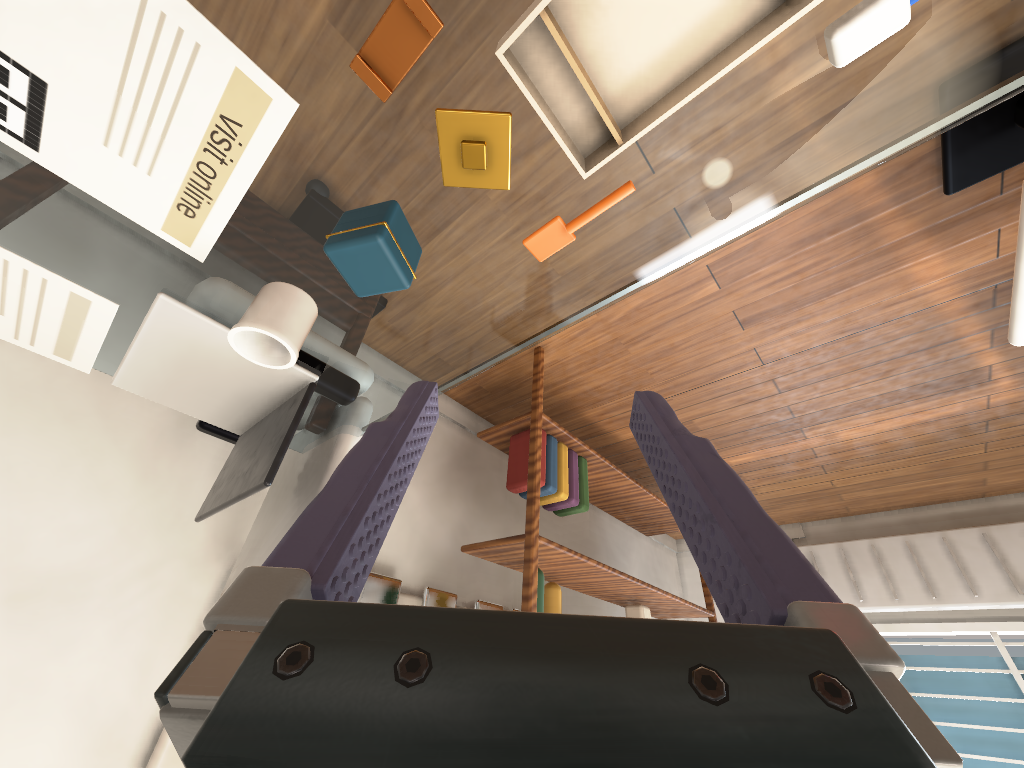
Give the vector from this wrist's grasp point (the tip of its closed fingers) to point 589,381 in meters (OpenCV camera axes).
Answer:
(0.387, -0.021, 1.879)

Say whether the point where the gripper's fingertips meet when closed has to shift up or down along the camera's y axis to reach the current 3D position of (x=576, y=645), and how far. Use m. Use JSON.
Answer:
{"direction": "down", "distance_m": 0.027}

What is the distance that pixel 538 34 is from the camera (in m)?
0.386

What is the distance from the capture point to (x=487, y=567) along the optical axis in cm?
205.0

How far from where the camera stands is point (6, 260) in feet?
2.180

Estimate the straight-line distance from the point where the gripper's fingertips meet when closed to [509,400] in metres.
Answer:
2.069

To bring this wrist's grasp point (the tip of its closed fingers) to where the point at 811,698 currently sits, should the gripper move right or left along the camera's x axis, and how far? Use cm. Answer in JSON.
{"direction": "right", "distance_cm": 2.7}

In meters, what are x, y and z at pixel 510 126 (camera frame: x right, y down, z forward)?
(-0.002, -0.289, 0.448)

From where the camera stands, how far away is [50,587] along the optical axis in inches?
38.54

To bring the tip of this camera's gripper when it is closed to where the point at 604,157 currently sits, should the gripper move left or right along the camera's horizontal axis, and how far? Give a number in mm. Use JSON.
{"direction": "right", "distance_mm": 92}

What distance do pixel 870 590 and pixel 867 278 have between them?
2.565m

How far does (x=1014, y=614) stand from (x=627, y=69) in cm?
400.3

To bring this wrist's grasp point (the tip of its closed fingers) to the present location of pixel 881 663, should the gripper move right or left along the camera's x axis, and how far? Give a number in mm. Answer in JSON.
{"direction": "right", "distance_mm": 48}

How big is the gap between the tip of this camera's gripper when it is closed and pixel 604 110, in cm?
38.3

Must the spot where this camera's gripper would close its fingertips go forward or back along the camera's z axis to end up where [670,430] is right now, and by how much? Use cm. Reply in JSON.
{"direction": "back", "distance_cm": 3.6}

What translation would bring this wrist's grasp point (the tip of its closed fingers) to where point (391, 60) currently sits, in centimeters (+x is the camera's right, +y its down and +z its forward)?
(-13.3, -34.0, 24.2)

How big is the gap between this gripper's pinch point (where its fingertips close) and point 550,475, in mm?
1513

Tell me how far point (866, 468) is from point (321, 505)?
11.241ft

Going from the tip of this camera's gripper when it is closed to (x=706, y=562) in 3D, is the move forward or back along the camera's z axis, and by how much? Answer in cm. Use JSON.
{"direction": "back", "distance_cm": 7.1}

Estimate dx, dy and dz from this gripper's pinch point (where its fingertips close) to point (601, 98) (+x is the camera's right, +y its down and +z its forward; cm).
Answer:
(8.5, -31.0, 25.4)
